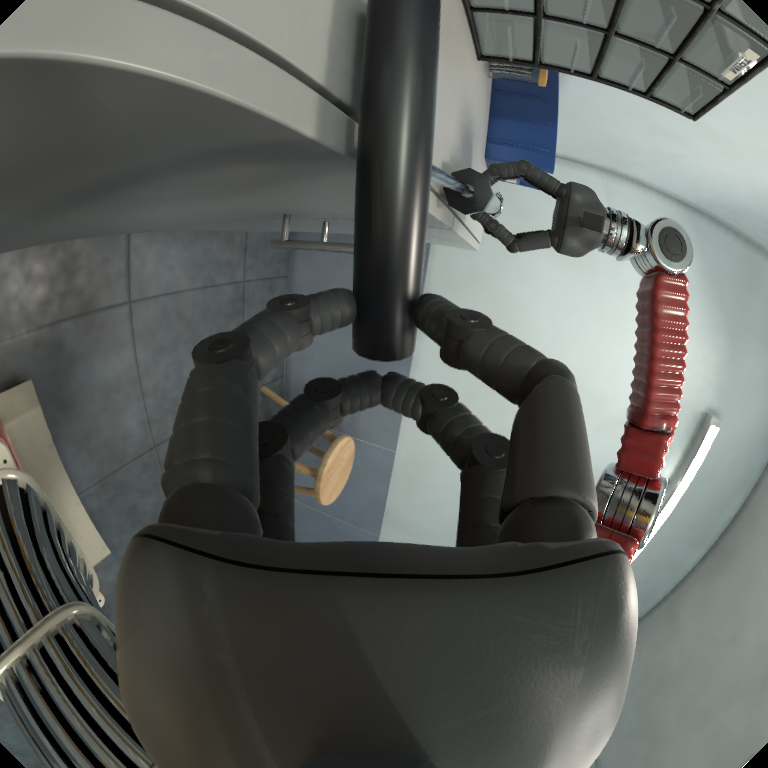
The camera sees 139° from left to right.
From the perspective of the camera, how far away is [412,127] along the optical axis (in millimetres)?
77

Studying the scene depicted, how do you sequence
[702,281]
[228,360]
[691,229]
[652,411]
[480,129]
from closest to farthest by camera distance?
1. [228,360]
2. [652,411]
3. [480,129]
4. [691,229]
5. [702,281]

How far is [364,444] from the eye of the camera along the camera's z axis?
4.669 feet

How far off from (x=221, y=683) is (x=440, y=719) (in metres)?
0.02

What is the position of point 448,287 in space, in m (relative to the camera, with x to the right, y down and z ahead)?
(0.226, -0.338, 1.060)

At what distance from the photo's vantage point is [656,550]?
3.400ft

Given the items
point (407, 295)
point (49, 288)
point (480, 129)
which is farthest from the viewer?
point (49, 288)

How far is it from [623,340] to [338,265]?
1.10 m

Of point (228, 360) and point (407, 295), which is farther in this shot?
point (407, 295)

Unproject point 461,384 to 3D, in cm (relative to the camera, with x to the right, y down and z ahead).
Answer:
(29.1, 0.2, 116.5)

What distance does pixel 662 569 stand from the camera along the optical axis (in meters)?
1.04

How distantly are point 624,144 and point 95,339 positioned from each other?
1.47 meters

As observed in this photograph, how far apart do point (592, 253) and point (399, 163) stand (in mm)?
1080

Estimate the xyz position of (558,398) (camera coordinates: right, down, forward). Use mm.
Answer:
(41, 3, 66)

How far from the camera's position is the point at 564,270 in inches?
35.06

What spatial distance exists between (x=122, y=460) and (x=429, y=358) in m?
1.11

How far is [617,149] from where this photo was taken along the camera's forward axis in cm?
53.7

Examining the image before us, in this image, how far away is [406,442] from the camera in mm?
1341

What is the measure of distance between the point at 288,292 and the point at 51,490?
115.2cm

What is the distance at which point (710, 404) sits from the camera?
77.9cm

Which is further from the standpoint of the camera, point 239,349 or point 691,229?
point 691,229

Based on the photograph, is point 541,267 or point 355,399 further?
point 541,267

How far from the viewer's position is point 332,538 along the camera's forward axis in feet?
5.83
